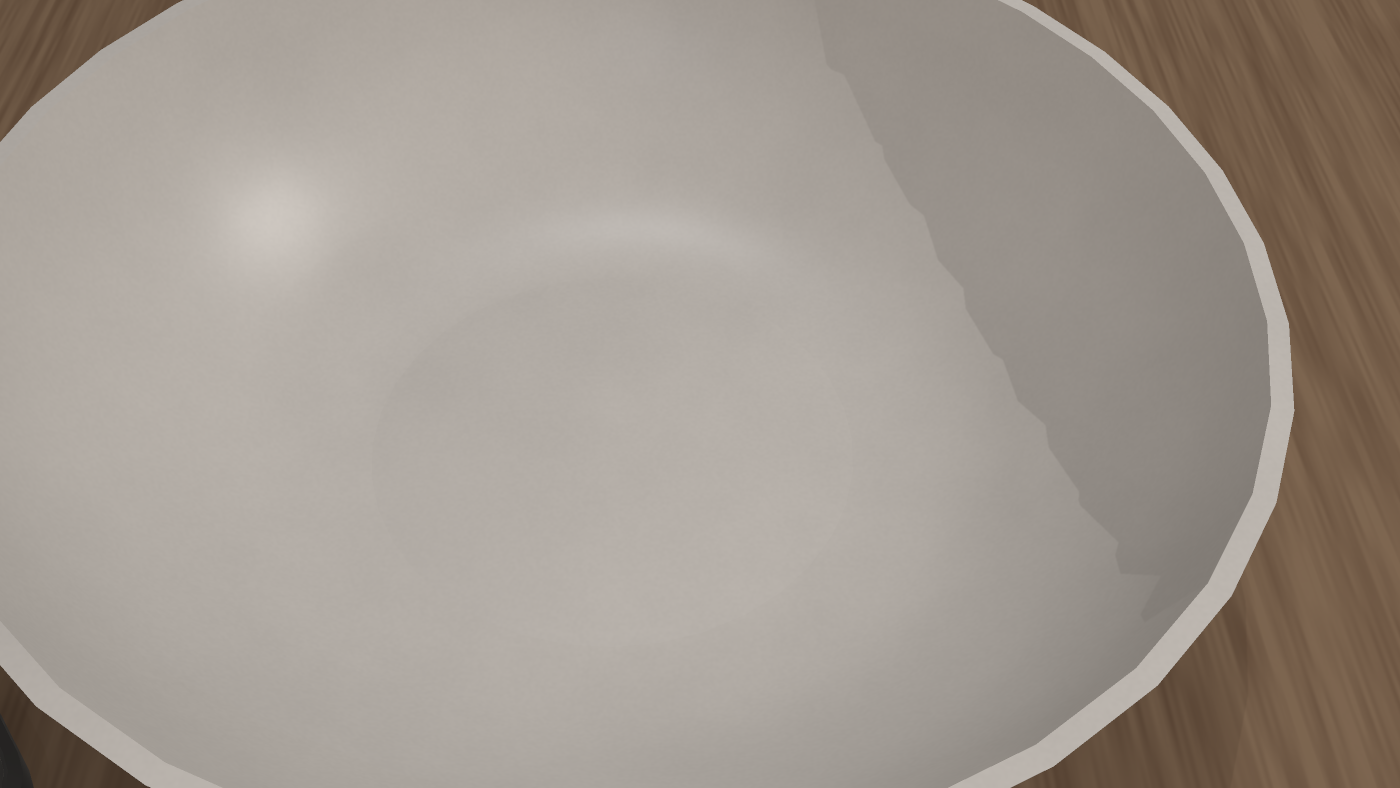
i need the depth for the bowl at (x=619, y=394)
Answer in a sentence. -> Looking through the camera, the bowl at (x=619, y=394) is about 251 millimetres away.
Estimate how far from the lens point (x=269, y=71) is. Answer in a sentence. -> Point (x=269, y=71) is at a depth of 260 millimetres.
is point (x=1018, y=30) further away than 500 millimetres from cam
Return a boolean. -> False
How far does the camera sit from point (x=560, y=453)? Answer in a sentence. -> From the viewpoint of this photo, point (x=560, y=453) is 242 millimetres away.
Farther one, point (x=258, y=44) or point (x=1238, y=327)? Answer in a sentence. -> From the camera's viewpoint, the farther of point (x=258, y=44) and point (x=1238, y=327) is point (x=258, y=44).
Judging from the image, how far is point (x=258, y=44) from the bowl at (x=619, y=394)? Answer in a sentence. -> distance from point (x=258, y=44) to the bowl at (x=619, y=394) is roughly 90 millimetres
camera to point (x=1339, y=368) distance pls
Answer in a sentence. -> The range from the camera to point (x=1339, y=368) is 266 millimetres.
